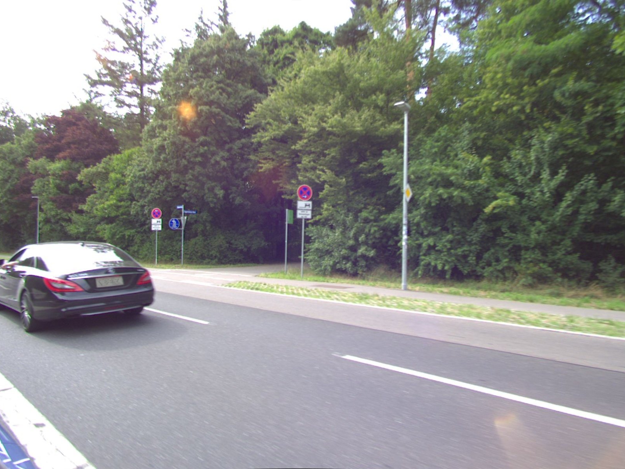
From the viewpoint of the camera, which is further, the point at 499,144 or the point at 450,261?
the point at 499,144

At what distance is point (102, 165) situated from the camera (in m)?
30.0

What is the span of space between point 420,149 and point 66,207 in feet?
101

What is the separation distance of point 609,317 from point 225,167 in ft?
64.2

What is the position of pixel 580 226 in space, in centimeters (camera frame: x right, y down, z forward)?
(771, -23, 1152)

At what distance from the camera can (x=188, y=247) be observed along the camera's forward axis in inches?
1014

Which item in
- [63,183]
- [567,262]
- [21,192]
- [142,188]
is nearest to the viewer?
[567,262]

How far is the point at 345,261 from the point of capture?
15635mm

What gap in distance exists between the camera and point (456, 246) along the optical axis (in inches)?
520

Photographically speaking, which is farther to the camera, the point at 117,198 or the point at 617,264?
the point at 117,198

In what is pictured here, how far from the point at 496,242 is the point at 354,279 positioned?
204 inches

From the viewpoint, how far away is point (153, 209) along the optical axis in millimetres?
24241

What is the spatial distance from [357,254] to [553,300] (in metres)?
6.95

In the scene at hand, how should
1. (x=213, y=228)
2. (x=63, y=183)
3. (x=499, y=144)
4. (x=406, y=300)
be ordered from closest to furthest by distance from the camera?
(x=406, y=300)
(x=499, y=144)
(x=213, y=228)
(x=63, y=183)

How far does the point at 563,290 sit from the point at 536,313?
174 inches

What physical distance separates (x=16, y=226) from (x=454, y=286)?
174ft

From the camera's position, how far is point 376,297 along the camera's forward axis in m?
9.93

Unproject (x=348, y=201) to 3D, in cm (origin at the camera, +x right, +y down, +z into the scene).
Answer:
(153, -138, 1667)

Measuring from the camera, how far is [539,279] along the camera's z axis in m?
11.8

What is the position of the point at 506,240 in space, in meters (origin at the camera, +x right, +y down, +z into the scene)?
(6.18, 0.20, 12.67)

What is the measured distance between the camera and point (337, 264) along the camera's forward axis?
15.8 metres

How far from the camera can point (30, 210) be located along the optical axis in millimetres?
34993
